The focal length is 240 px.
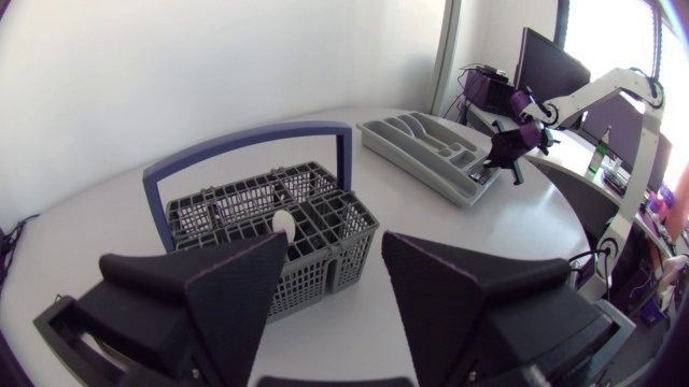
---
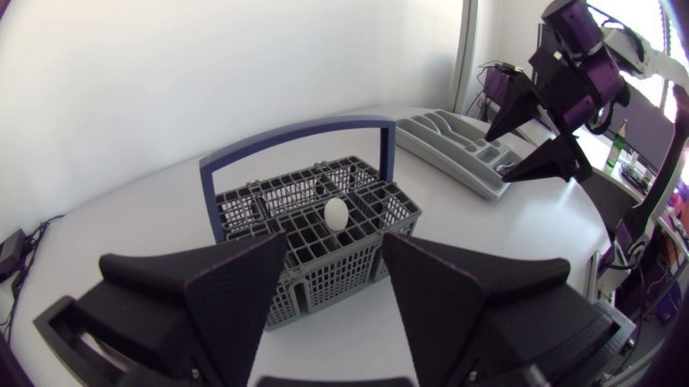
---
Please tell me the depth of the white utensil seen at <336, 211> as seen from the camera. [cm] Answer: about 23.8 centimeters
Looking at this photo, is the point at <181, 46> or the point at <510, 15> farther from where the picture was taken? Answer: the point at <510, 15>
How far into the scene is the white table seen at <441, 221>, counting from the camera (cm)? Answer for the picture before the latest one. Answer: about 43.7 centimeters
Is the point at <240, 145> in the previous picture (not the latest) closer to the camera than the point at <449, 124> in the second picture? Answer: yes
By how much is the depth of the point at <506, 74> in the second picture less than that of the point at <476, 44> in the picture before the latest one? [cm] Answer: 51.2 centimeters
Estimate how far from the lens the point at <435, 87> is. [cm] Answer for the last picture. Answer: about 116.9 centimeters
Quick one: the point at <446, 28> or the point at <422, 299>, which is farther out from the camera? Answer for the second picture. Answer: the point at <446, 28>
